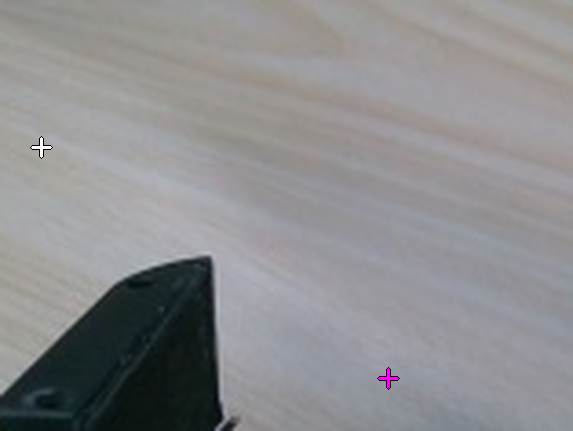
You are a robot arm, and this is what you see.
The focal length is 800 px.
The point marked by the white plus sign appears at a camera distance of 7 inches.
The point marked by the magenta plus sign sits 5 inches from the camera.
